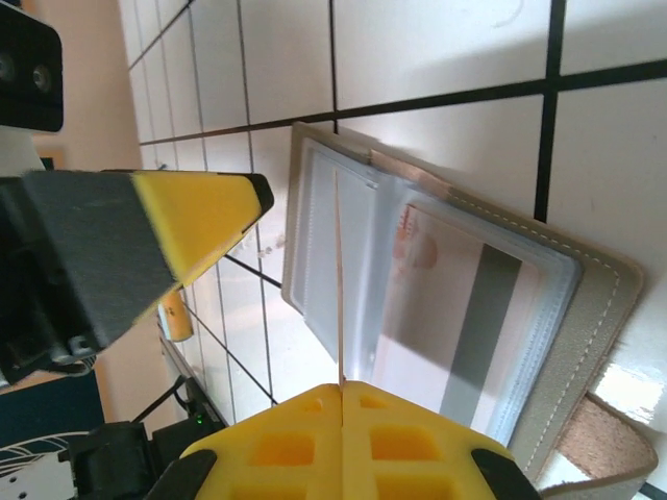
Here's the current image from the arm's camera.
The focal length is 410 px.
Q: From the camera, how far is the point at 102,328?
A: 13.3 cm
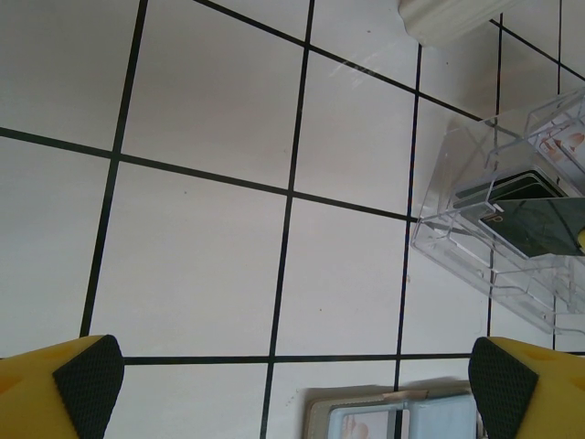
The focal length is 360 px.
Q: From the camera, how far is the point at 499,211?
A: 24.0 cm
